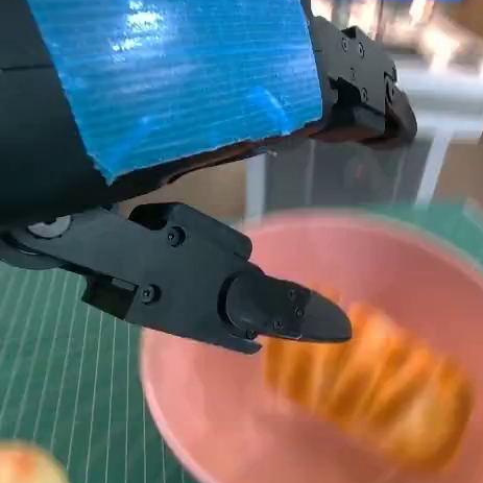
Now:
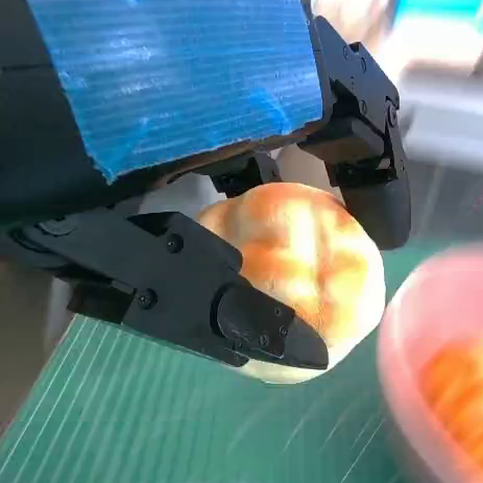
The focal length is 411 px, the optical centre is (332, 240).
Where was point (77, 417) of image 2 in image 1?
out of view
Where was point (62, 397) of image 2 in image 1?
out of view
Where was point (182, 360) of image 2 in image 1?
out of view
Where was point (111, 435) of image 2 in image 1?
out of view
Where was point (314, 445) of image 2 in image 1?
[133, 449]
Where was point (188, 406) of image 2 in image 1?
out of view
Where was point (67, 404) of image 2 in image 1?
out of view
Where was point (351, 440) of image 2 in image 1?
hidden
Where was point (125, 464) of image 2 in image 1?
out of view
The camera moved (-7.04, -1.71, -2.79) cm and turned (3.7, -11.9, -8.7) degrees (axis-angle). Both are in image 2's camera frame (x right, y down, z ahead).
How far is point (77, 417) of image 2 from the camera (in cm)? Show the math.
Same point in image 1: out of view, so can't triangulate
Depth by eye ≈ 26.7 cm
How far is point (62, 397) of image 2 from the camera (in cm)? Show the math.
Same point in image 1: out of view, so can't triangulate
Depth by eye ≈ 27.7 cm
